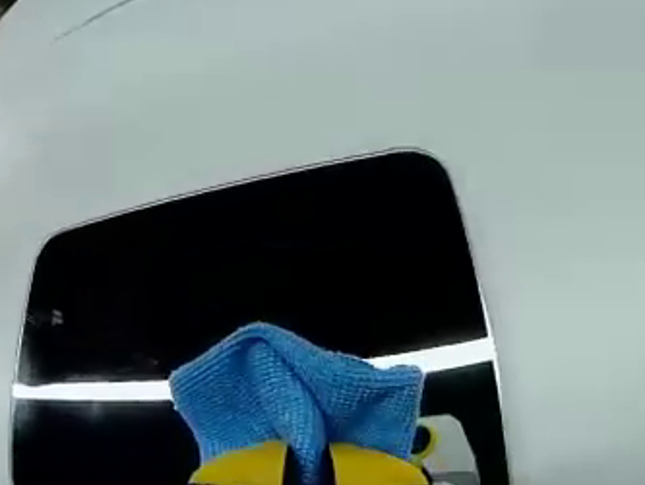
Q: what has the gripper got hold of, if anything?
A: it's holding a blue cloth between its yellow fingers.
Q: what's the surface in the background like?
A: it's a smooth pale grey-white surface with a shiny black panel set into it.
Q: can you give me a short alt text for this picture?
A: yellow gripper holding a blue cloth by a glossy black panel
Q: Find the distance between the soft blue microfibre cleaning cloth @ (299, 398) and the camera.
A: 10.1 centimeters
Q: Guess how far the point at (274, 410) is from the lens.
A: 10.2 centimeters
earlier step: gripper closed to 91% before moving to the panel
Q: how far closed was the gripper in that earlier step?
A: it was closed to 91%.
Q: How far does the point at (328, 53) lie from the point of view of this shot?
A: 22.5 centimeters
